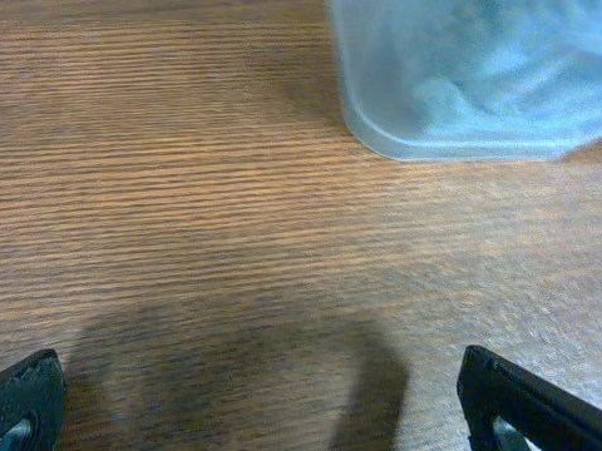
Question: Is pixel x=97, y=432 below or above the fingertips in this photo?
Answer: In the photo, pixel x=97, y=432 is below the fingertips.

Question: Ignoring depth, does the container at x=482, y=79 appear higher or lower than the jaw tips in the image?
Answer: In the image, the container at x=482, y=79 appears higher than the jaw tips.

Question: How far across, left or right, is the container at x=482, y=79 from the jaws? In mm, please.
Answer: From here, 51 millimetres to the right.

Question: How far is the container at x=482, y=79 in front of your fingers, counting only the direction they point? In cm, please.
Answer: I'd say 2.9 centimetres.

